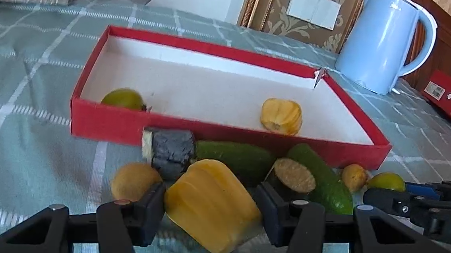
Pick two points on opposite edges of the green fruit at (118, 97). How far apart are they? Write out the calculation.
Actual size ≈ 2.9 cm
Edge pixels: (105, 95), (143, 101)
Size in pixels = √((143 − 105)² + (101 − 95)²) = 38 px
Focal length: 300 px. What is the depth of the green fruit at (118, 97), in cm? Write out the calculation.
Distance = focal length × actual size ÷ size in pixels = 300 × 2.9 ÷ 38 = 22.9 cm
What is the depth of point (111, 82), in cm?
29.1
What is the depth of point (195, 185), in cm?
13.2
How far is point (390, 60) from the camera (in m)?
0.571
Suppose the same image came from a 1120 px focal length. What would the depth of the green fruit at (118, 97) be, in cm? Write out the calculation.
Distance = focal length × actual size ÷ size in pixels = 1120 × 2.9 ÷ 38 = 85.5 cm
